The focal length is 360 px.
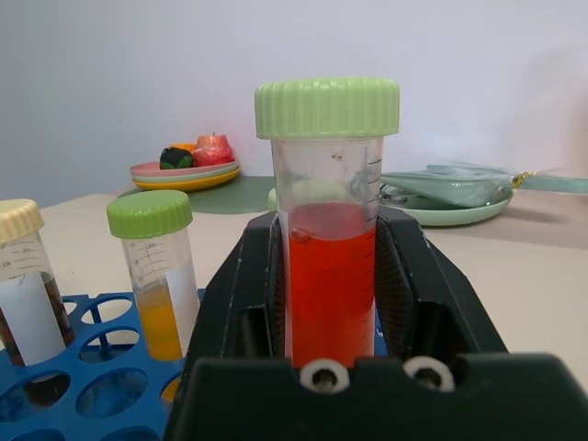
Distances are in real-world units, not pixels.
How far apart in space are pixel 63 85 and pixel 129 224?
0.942 meters

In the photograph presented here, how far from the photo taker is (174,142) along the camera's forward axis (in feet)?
2.627

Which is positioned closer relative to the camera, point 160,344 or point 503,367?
point 503,367

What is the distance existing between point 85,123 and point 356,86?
3.250ft

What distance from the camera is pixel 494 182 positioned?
1.329 ft

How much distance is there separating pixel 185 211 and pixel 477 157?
1.695ft

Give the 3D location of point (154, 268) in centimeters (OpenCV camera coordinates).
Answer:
(-5.6, 2.1, 15.0)

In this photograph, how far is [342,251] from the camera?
81mm

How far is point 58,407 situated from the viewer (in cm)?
13.6

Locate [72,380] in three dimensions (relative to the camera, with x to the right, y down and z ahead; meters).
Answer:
(-0.093, 0.069, 0.152)

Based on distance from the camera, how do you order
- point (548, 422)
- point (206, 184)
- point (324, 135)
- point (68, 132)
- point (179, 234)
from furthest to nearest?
point (68, 132)
point (206, 184)
point (179, 234)
point (324, 135)
point (548, 422)

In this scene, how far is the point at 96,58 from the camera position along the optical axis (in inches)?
31.95

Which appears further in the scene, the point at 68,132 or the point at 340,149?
the point at 68,132

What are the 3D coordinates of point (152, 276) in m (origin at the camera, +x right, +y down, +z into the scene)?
(-0.058, 0.024, 0.152)

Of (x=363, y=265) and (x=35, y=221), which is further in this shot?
(x=35, y=221)

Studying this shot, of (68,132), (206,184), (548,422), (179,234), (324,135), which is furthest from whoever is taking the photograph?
(68,132)

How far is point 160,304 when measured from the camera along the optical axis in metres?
0.156

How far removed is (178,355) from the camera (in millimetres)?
162

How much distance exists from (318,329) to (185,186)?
582 mm

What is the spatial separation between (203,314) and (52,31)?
3.430ft

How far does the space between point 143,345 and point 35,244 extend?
0.221 ft

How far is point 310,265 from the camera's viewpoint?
0.084 m

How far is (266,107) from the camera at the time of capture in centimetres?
7.3
